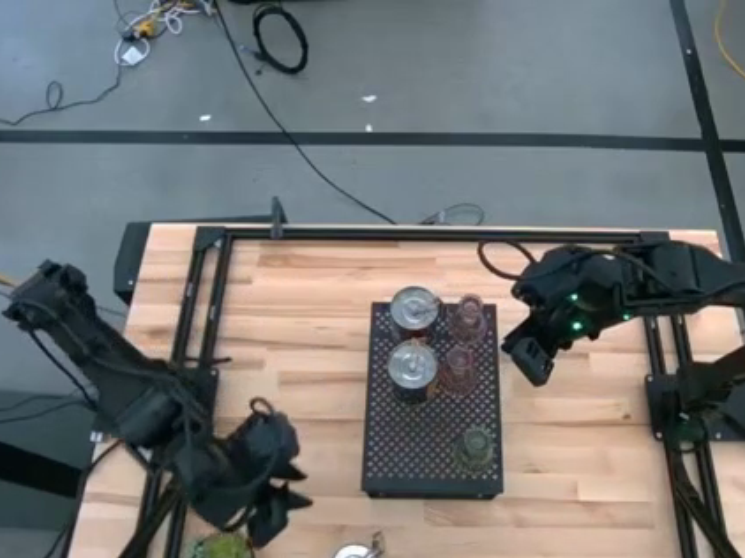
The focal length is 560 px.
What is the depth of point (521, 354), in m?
0.66
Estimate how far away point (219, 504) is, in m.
0.58
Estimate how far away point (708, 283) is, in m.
0.59
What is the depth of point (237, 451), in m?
0.67
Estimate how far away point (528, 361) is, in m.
0.66
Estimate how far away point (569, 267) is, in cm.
59.9
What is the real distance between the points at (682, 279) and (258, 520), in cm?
53.6
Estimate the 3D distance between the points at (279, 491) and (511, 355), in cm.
32.7
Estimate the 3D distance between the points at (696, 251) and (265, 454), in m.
0.53
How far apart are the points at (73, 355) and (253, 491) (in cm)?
25.6
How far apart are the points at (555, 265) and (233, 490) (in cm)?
41.6
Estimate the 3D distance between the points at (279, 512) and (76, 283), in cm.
37.9
